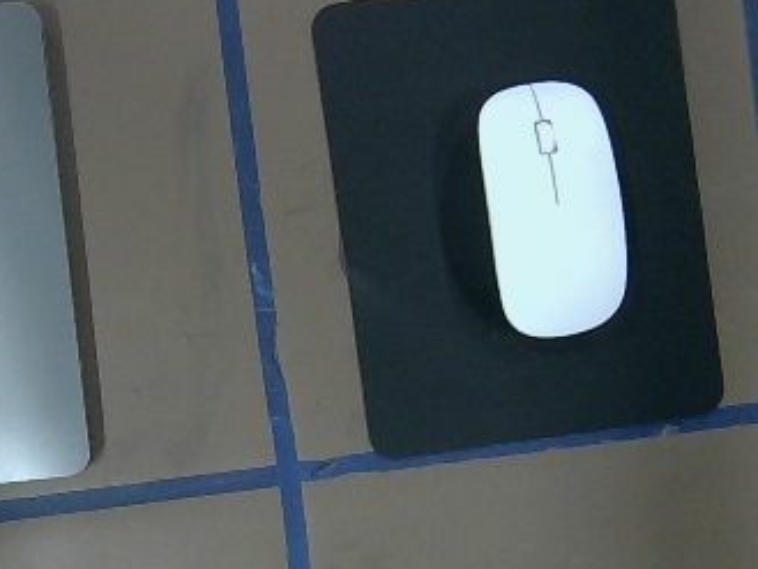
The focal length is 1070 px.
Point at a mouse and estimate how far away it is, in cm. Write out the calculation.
Position in the image: (551, 180)
Endpoints: (538, 81), (570, 334)
Span in pixels = √((570 - 538)² + (334 - 81)²) = 255 px
Physical span ≈ 11.3 cm
Distance from the camera = focal length × physical span / span in pixels = 1070 × 11.3 / 255 = 47.4 cm
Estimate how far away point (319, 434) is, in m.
0.499
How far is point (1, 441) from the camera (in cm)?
49.6
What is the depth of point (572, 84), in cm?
49.0
